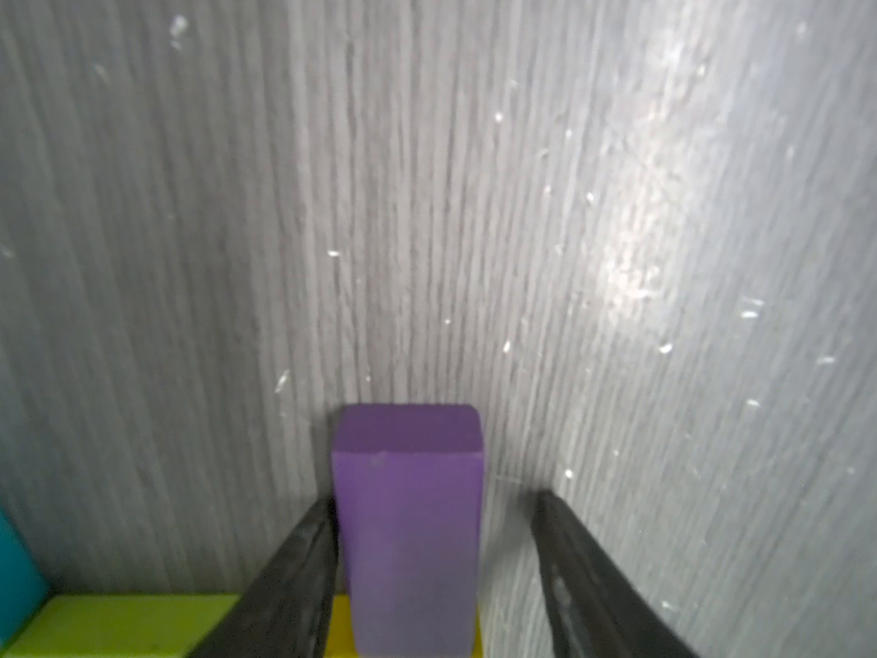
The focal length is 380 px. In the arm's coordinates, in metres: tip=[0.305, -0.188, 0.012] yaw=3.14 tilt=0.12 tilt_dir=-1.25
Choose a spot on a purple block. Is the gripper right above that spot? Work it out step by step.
Purple block: at (408, 526)
Spot straight below the gripper: (431, 522)
Gap right in the image: about -0.004 m
Gap up in the image: about 0.014 m
Image right, in the arm's axes = (cos(yaw), sin(yaw)) = (cos(3.14), sin(3.14)) = (-1.000, 0.002)
Image up, in the arm's axes = (-sin(yaw), cos(yaw)) = (-0.002, -1.000)
Move = gap right * image right + gap up * image up = -0.004 * (-1.000, 0.002) + 0.014 * (-0.002, -1.000) = (0.004, -0.014) m
Goal = tip + move = (0.305, -0.188) + (0.004, -0.014) = (0.309, -0.202) m
Length of the move = sqrt(0.004^2 + (-0.014)^2) = 0.015 m
Lined up (within 0.02 m)? 0.015 < 0.02, so yes
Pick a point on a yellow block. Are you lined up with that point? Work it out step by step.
Yellow block: at (341, 626)
Spot straight below the gripper: (431, 522)
Gap right in the image: about -0.023 m
Gap up in the image: about -0.025 m
Image right, in the arm's axes = (cos(yaw), sin(yaw)) = (cos(3.14), sin(3.14)) = (-1.000, 0.002)
Image up, in the arm's axes = (-sin(yaw), cos(yaw)) = (-0.002, -1.000)
Move = gap right * image right + gap up * image up = -0.023 * (-1.000, 0.002) + (-0.025) * (-0.002, -1.000) = (0.023, 0.025) m
Goal = tip + move = (0.305, -0.188) + (0.023, 0.025) = (0.328, -0.163) m
Length of the move = sqrt(0.023^2 + 0.025^2) = 0.034 m
Lined up (within 0.02 m)? 0.034 >= 0.02, so no
